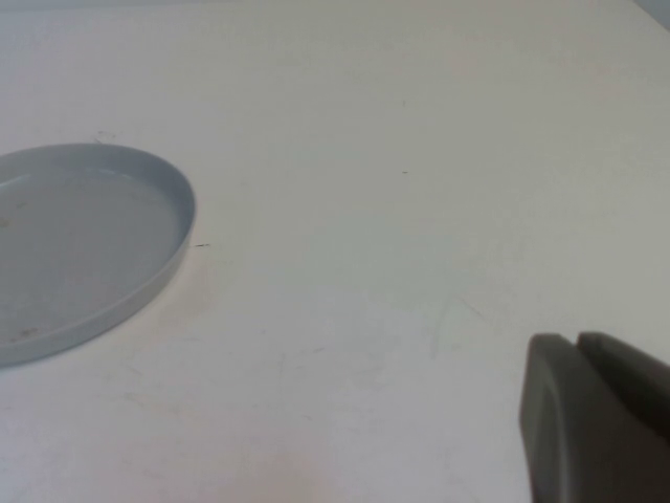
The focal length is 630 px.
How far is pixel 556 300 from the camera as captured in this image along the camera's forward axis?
1.133ft

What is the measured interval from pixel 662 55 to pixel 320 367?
0.496 meters

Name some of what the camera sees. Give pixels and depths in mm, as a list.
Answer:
- grey-blue plate (72,241): 382 mm

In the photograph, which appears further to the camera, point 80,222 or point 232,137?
point 232,137

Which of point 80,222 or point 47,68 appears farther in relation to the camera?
point 47,68

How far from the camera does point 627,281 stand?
35.7 centimetres

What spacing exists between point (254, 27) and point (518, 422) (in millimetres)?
520

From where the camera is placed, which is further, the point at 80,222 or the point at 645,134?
the point at 645,134

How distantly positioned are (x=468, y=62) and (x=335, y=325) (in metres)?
0.362

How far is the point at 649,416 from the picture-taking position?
0.087 m

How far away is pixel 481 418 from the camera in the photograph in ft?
0.940

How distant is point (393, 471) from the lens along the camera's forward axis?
0.874ft

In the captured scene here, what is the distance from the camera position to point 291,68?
0.583 m

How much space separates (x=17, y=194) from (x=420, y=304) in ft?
0.898

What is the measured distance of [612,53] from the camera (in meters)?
0.602

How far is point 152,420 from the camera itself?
11.28 inches

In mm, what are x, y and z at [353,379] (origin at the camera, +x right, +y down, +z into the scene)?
(10, 55, 303)

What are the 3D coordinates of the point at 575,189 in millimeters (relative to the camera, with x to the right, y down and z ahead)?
(162, -51, 429)
